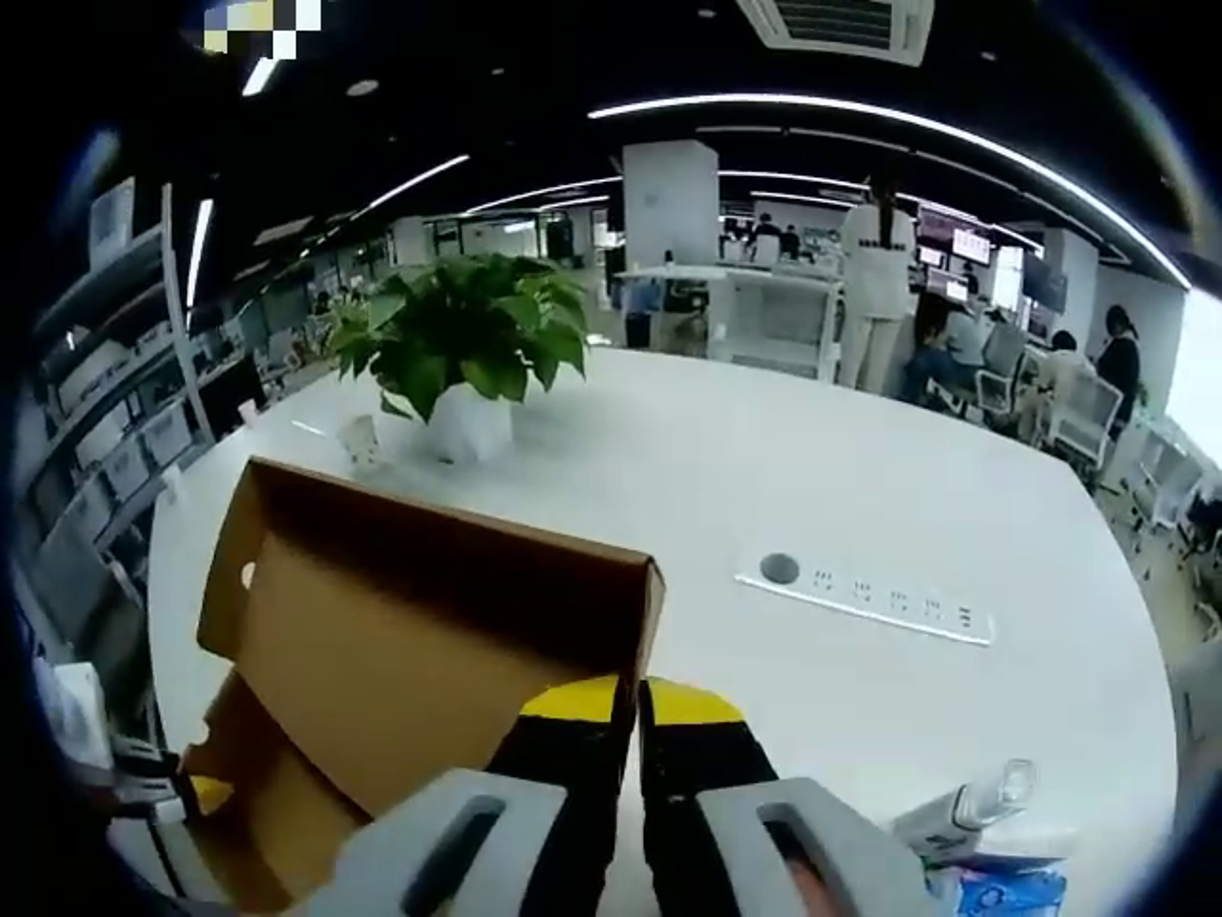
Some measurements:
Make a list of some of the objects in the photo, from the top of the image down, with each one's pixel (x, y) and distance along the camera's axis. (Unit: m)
1. white office chair: [766, 249]; 4.231 m
2. green potted plant: [449, 346]; 0.419 m
3. white cup: [358, 436]; 0.525 m
4. white power strip: [789, 575]; 0.365 m

